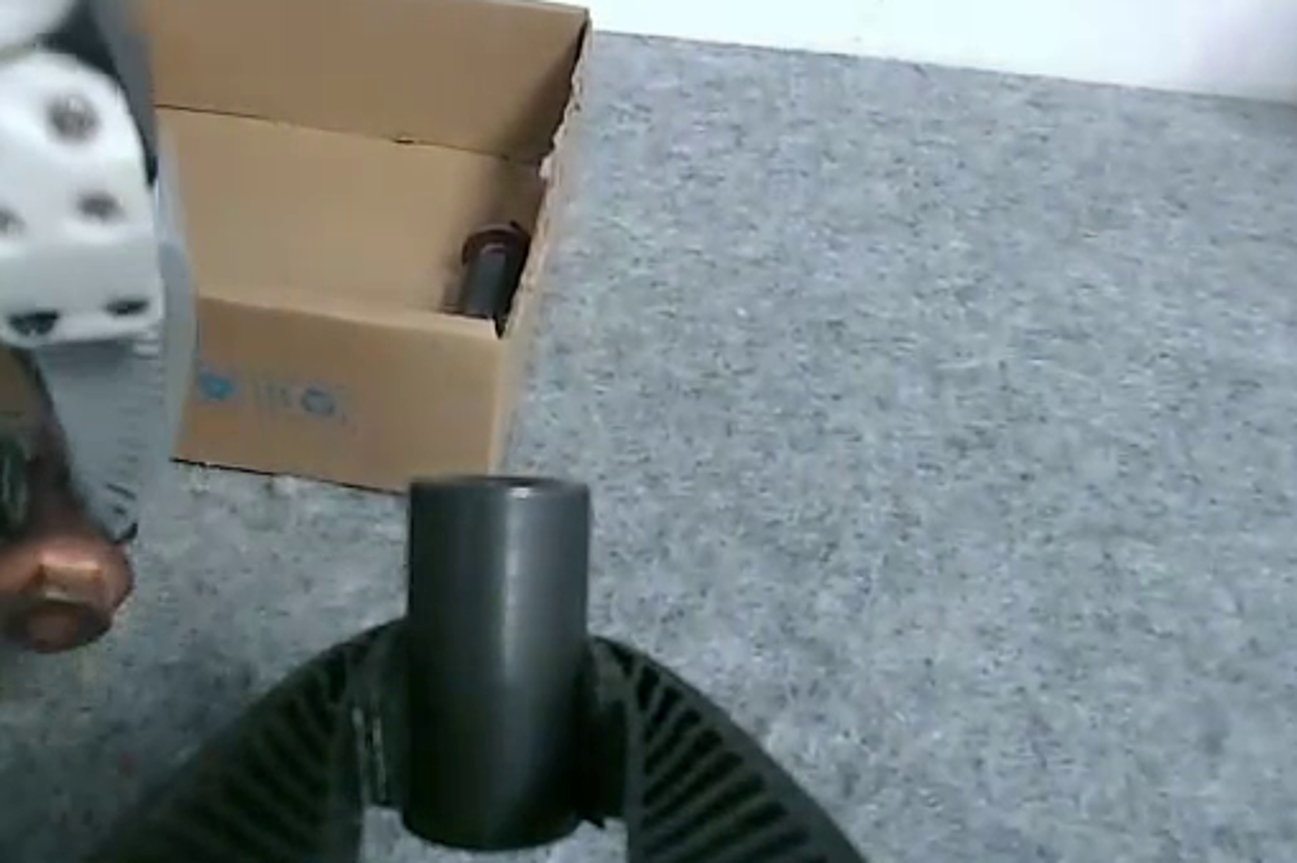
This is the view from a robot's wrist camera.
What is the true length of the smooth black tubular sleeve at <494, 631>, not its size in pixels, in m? The length of the smooth black tubular sleeve at <494, 631> is about 0.037 metres.
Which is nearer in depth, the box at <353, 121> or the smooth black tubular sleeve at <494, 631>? Of the box at <353, 121> and the smooth black tubular sleeve at <494, 631>, the camera is closer to the smooth black tubular sleeve.
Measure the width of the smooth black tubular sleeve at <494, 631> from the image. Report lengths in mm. Side to side, the width of the smooth black tubular sleeve at <494, 631> is about 19 millimetres.
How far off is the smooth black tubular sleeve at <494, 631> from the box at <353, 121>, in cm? The real-world distance between the box at <353, 121> and the smooth black tubular sleeve at <494, 631> is approximately 27.8 centimetres.
